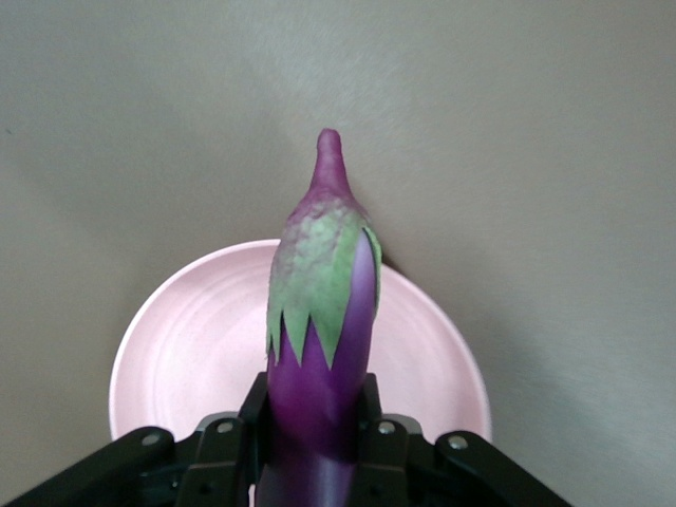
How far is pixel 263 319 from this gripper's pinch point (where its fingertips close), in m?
0.075

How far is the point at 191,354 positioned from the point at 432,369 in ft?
0.435

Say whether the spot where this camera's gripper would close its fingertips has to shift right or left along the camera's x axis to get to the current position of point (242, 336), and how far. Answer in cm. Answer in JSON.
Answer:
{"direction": "left", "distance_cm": 4.5}

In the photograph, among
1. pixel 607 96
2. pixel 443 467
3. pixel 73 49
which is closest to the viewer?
pixel 443 467

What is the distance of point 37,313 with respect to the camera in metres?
0.247

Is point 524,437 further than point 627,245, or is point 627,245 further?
point 524,437

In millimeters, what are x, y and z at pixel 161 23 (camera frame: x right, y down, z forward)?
(-95, -124, 214)

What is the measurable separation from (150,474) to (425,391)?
5.92 inches

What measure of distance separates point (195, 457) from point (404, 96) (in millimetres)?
183

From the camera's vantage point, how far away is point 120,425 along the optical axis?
0.221 meters

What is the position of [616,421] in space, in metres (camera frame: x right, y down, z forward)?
(0.150, 0.090, 0.222)

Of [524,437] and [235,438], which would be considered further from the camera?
[524,437]

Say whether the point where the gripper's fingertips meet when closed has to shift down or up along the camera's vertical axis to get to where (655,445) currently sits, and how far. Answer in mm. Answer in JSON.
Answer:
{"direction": "down", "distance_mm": 40}

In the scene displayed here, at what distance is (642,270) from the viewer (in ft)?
0.686

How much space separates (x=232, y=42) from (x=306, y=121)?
2.21 inches

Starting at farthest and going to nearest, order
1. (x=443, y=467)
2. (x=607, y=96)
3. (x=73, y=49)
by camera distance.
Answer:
(x=73, y=49) > (x=607, y=96) > (x=443, y=467)

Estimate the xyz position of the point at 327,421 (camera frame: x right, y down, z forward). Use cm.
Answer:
(-0.4, 4.7, 11.8)

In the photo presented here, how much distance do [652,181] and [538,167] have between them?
5.6cm

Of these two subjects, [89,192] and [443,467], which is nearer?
[443,467]

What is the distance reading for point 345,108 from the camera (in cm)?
21.1

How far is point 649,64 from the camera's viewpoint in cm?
19.5

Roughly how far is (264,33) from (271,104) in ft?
0.116

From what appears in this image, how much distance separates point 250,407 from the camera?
0.133 meters

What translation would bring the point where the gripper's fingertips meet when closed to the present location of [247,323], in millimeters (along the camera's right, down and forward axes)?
(-41, -26, 62)

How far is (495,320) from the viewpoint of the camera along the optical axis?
0.220 m

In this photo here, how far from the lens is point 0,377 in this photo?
25.6cm

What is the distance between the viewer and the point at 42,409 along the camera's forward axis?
0.256 meters
